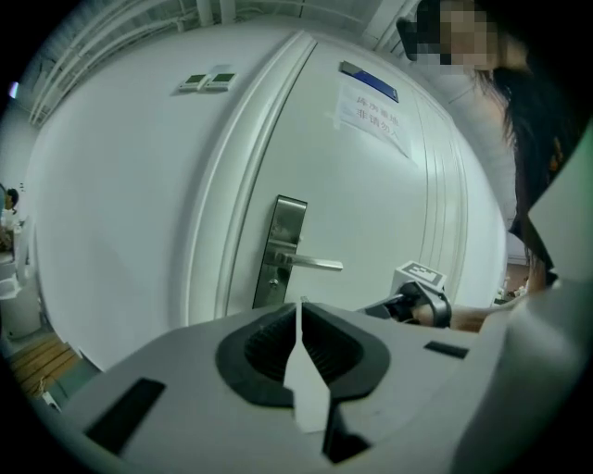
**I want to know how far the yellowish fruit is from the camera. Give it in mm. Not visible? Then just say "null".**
null

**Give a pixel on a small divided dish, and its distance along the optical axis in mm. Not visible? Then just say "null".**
null

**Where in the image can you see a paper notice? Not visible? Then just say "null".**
x=371, y=115

